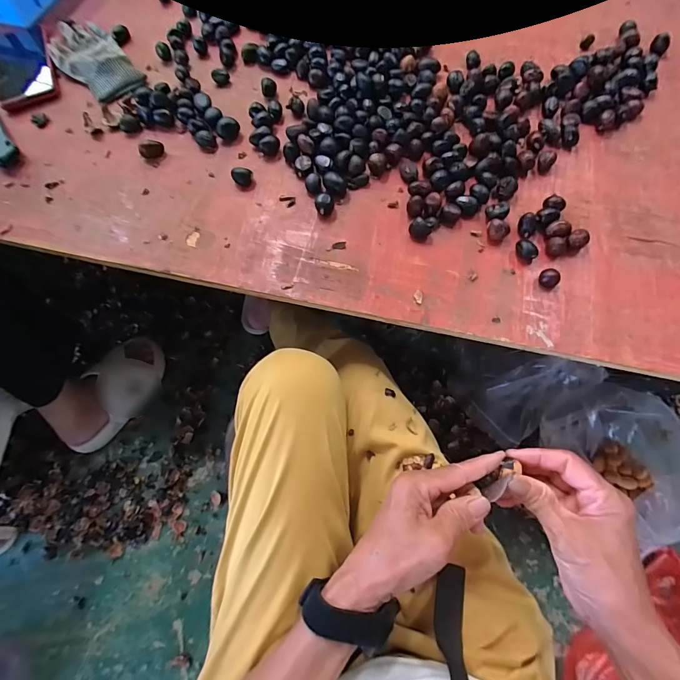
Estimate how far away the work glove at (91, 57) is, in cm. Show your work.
Opposite edges: (58, 22), (139, 86)
Real span ≈ 15.0 cm
Apparent span = sqrt((139 - 58)^2 + (86 - 22)^2) = 103 px
Focal length ≈ 380 px
Depth = focal length * real span / apparent span = 380 * 15.0 / 103 = 55.3 cm
